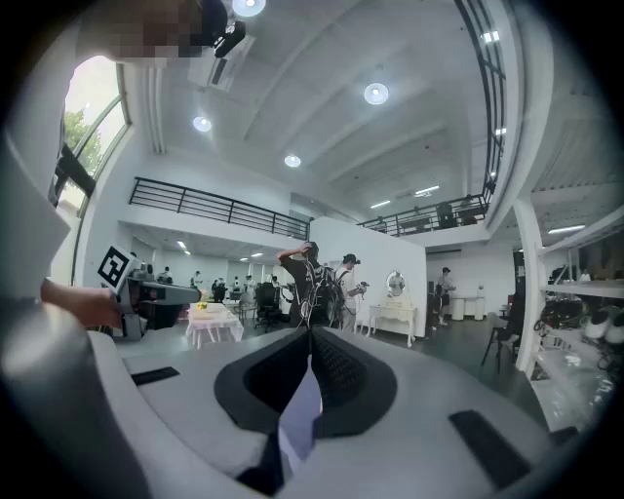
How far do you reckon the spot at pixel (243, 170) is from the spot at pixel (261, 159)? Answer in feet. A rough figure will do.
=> 3
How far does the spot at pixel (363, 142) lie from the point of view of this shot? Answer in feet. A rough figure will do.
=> 14
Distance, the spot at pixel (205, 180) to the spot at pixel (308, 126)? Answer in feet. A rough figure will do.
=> 12
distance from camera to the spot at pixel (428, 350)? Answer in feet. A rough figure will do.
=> 7
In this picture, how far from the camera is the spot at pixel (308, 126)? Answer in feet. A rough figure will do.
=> 12
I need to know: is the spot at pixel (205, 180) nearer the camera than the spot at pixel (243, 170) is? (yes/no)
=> Yes.
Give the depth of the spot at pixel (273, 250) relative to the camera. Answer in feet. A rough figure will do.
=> 16
